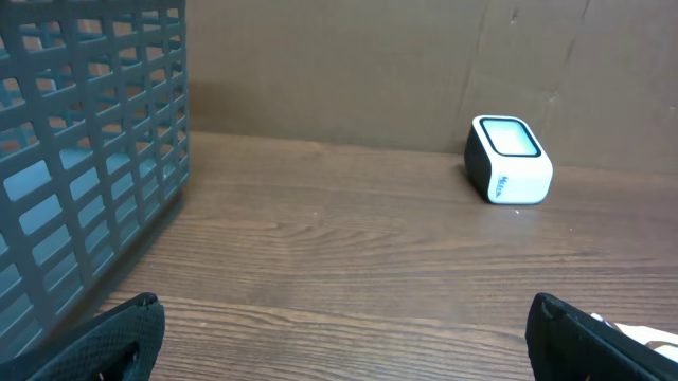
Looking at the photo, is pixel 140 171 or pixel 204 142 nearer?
pixel 140 171

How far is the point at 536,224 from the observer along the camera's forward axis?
0.44 m

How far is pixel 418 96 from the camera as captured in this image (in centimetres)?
58.4

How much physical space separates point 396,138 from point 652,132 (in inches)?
17.01

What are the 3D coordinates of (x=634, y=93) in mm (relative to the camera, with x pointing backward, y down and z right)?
(-553, -159, 477)

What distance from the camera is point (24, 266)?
190 millimetres

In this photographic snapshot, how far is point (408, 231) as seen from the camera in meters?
0.41

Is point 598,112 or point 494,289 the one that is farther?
point 598,112

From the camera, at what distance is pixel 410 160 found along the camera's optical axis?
585 mm

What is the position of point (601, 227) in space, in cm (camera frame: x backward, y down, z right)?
(-45.0, 4.7, 34.4)

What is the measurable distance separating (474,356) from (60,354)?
283 mm

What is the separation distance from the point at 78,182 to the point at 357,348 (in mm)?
236

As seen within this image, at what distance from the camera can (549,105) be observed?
0.57 metres

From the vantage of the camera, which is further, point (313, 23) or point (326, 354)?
point (313, 23)

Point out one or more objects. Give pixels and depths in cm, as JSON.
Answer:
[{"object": "white scanner", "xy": [509, 160], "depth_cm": 45.8}]

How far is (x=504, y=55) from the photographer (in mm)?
540

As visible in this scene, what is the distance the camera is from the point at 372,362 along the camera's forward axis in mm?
264

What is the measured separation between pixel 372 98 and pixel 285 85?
0.15 m
